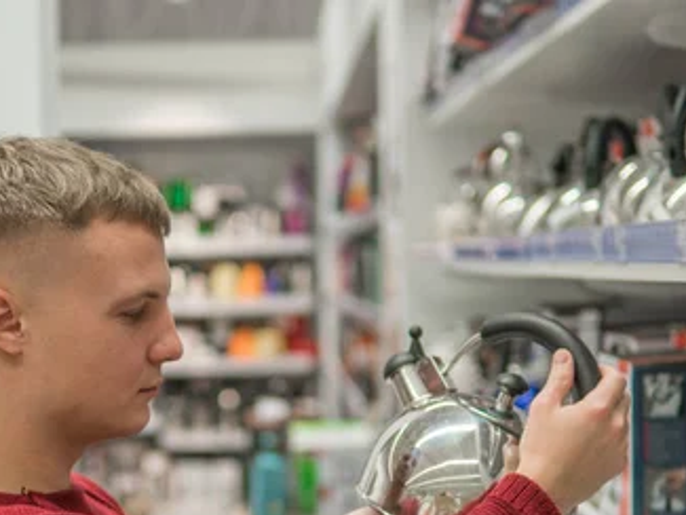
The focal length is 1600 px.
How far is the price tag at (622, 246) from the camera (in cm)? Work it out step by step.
Opposite edges: (620, 226), (620, 262)
Physical size ≈ 4.5 cm
Size in the image = 262 - 226 = 36 px
Distance from the camera = focal length × physical size / size in the image = 1600 × 4.5 / 36 = 200.0 cm
